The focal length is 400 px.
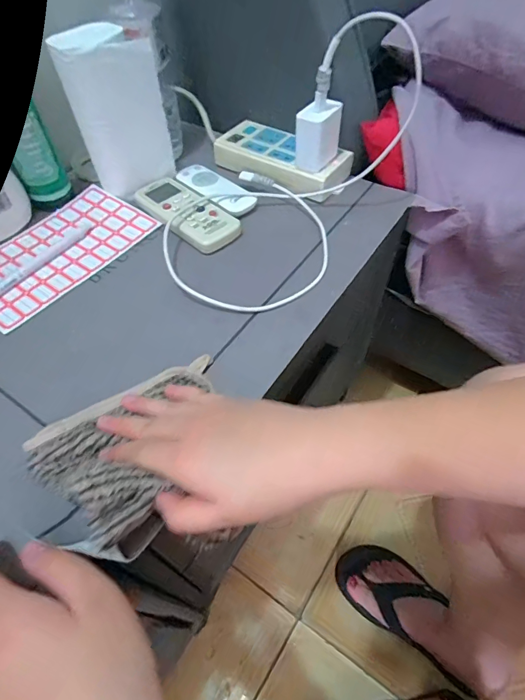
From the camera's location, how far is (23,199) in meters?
0.451

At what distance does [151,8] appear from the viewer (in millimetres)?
418

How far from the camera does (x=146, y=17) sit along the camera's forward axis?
16.38 inches

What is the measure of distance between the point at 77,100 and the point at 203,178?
5.83 inches

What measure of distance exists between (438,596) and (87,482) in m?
0.583

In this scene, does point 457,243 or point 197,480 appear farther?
point 457,243

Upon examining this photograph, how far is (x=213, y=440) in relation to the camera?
0.793 ft

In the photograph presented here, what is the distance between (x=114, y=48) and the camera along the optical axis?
1.205ft

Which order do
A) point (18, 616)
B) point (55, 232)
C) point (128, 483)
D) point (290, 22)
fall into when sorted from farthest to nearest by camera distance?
point (290, 22) > point (55, 232) > point (128, 483) > point (18, 616)

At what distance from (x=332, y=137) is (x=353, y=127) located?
0.204 feet

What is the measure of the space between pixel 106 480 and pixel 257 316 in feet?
0.642

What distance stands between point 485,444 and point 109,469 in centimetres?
22.5

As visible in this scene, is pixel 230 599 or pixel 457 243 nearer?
pixel 457 243

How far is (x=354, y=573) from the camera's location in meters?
0.635

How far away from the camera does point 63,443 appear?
0.929ft

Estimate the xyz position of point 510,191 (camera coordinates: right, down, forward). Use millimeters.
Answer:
(299, -191, 484)

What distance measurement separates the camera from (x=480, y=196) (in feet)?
1.592

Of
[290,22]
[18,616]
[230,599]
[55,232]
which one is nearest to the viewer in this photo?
[18,616]

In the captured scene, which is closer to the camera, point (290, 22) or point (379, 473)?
point (379, 473)

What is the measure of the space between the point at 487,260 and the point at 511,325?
0.355 feet

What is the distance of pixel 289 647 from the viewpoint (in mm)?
620

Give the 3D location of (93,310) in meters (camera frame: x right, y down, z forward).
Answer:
(-0.164, -0.039, 0.389)

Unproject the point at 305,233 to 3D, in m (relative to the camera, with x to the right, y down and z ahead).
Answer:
(0.048, -0.130, 0.448)
